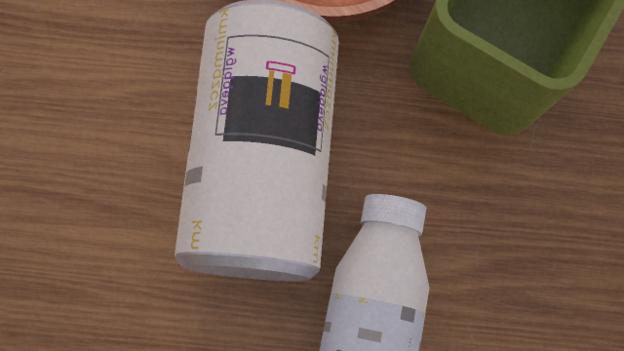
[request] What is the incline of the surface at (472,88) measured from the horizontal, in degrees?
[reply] 90
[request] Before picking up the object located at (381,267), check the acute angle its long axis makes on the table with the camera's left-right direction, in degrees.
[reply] 78
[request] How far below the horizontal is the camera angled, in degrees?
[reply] 76
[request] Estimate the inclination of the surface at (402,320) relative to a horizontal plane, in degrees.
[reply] 25
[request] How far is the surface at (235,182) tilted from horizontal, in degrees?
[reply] 11
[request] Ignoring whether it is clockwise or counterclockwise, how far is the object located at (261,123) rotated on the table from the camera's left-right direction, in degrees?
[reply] 85
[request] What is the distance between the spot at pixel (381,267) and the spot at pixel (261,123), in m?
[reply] 0.08
